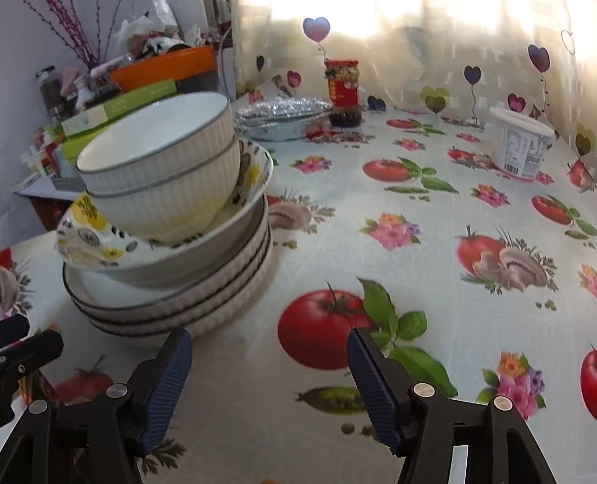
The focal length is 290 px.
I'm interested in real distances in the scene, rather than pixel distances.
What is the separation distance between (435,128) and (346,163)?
28.8cm

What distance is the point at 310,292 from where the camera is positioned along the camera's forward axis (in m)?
0.216

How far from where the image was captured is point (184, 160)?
14.6cm

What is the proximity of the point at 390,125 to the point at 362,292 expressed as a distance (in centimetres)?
45.2

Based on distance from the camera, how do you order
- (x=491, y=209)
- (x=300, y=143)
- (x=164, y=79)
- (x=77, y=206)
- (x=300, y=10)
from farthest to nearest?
(x=164, y=79), (x=300, y=10), (x=300, y=143), (x=491, y=209), (x=77, y=206)

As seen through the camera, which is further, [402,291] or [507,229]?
[507,229]

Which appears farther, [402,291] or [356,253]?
[356,253]

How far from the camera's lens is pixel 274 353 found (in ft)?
0.581

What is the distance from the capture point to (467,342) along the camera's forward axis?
167 millimetres

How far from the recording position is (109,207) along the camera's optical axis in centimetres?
14.9

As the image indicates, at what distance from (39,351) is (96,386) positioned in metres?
0.065

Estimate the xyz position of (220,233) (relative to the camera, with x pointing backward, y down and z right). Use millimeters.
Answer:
(-153, -5, -42)

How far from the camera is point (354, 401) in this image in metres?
0.147

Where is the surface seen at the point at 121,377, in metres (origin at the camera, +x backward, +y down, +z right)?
(-0.161, 0.096, -0.124)

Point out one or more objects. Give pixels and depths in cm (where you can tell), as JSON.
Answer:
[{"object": "table", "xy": [410, 229], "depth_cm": 26.7}, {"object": "yellow-patterned plate", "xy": [94, 238], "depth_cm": 19.2}, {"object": "white tub", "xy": [521, 144]}, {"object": "red-labelled jar", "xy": [344, 92], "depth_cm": 48.8}]

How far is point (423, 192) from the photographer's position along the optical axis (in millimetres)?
321

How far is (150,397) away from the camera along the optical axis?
6.5cm

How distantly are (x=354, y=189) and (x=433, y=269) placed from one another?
145mm
